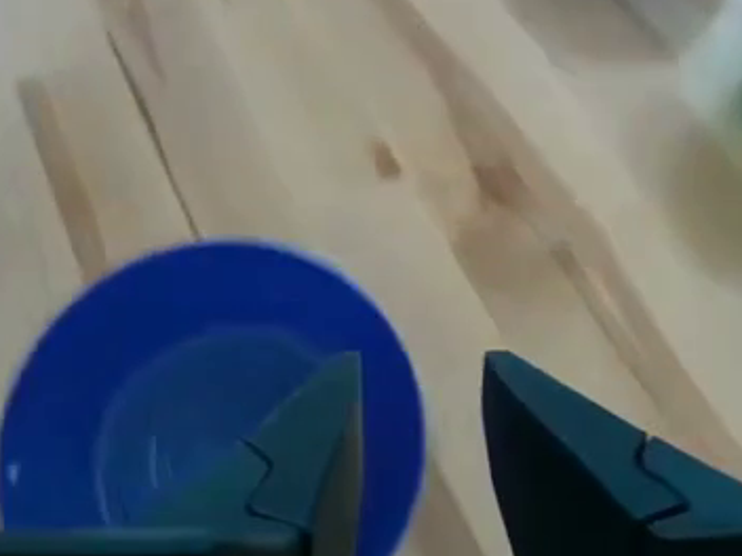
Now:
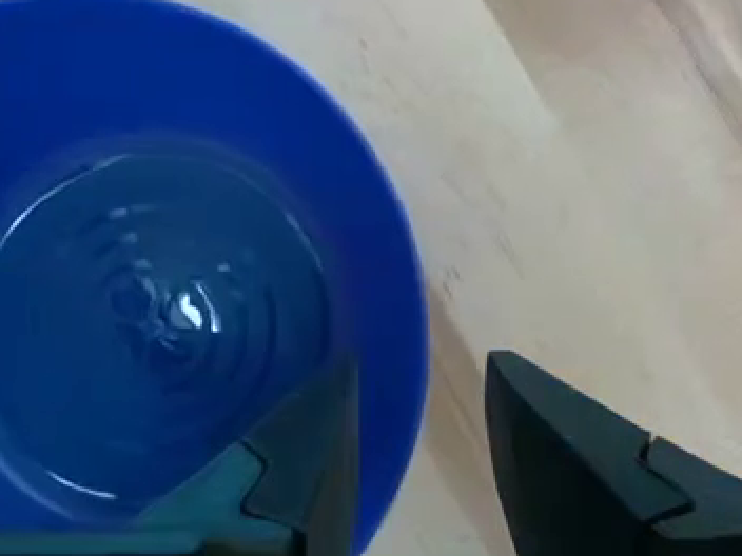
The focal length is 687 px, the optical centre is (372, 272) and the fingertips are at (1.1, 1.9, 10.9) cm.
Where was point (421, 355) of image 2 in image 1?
[419, 463]
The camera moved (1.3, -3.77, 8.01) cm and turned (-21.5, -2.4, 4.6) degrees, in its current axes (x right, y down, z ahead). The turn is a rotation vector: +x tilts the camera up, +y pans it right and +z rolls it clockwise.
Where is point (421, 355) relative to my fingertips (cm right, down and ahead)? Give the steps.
In image 1: (419, 463)
Lens distortion: small
Corrected for the turn = (419, 463) rotated by (21.5, 2.4, -4.6) degrees = (451, 195)
Shift in y = 195 - 355 = -160 px
Pixels from centre = 195 - 272 = -77 px
Depth = (focal length * move down - pixels from centre * move ahead) / shift = (687 * (-3.77) - (-77) * 8.01) / (-160) = (-2589.99 - (-616.77)) / (-160) = -1973.22 / (-160) = 12.3 cm
Right of the camera = (x - centre x) * depth / focal length = (421 - 372) * 12.3 / 687 = 0.9 cm
Down from the camera = (y - centre y) * depth / focal length = (355 - 272) * 12.3 / 687 = 1.5 cm
From the fingertips = (right, down, depth) - fingertips = (0.9, 1.5, 12.3) - (1.1, 1.9, 10.9) = (-0.2, -0.4, 1.4) cm
Between the fingers? maybe
